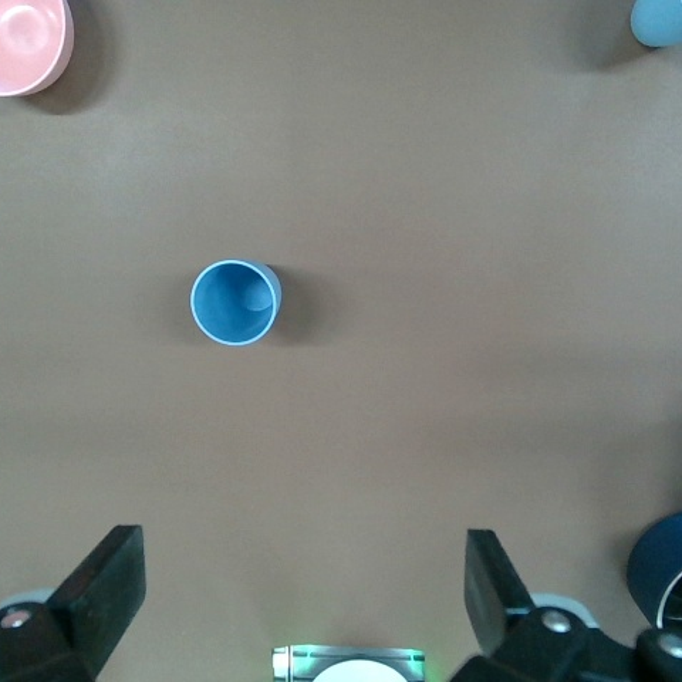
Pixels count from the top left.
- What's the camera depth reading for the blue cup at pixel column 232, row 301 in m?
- About 0.591 m.
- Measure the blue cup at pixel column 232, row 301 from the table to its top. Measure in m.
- About 0.100 m.
